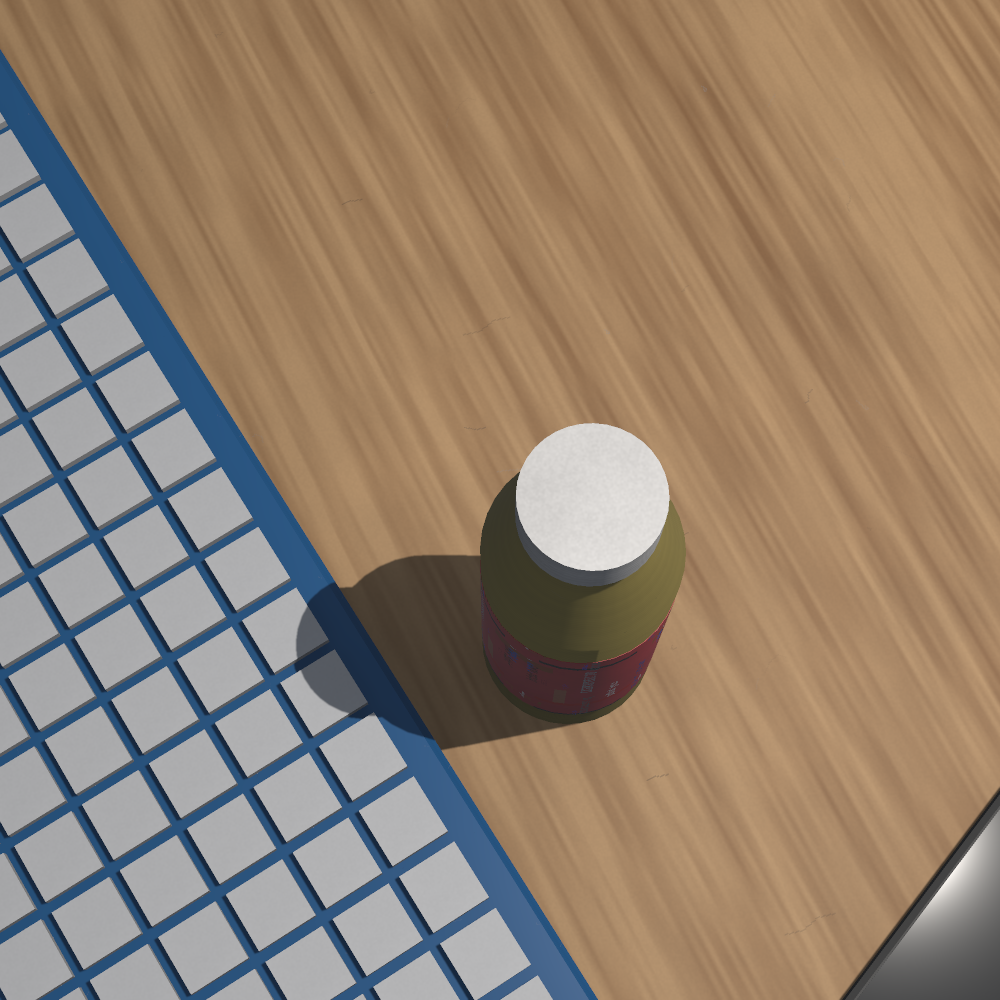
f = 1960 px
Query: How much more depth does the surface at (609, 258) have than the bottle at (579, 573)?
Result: approx. 162mm
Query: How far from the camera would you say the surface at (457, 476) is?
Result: approx. 527mm
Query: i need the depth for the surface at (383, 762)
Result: approx. 489mm
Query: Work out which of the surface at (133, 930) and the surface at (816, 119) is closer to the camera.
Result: the surface at (133, 930)
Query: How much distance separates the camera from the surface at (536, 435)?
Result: approx. 530mm
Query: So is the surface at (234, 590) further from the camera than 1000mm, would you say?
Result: no
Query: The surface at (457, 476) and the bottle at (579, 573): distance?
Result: approx. 149mm
